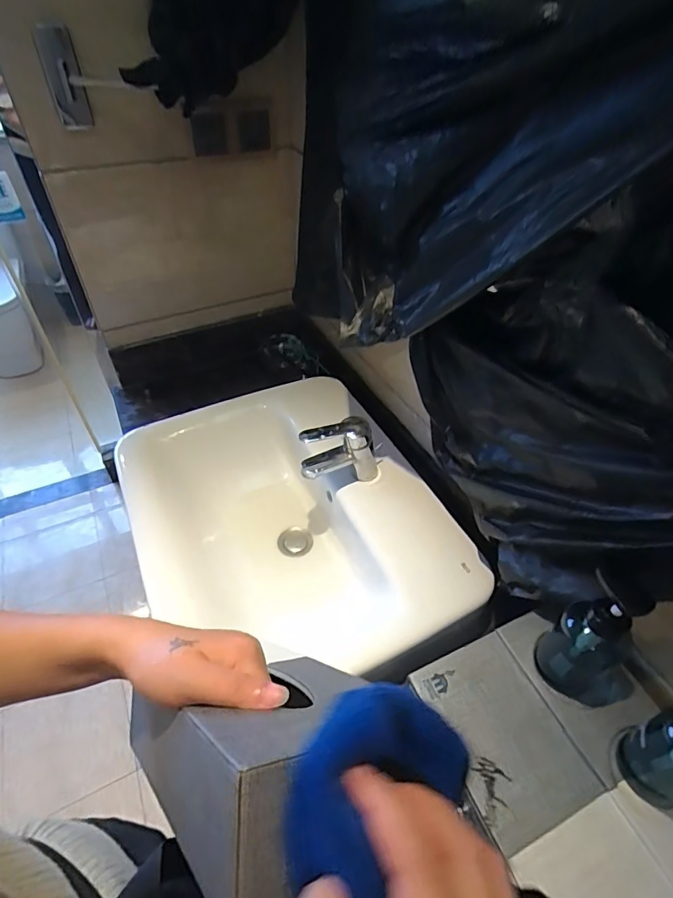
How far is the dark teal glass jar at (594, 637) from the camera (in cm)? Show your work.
Edges: (644, 591), (557, 692)
Real size: about 13.6 cm
Apparent size = sqrt((644 - 557)^2 + (692 - 591)^2) = 133 px
Focal length: about 460 px
Distance = focal length * real size / apparent size = 460 * 13.6 / 133 = 47.0 cm
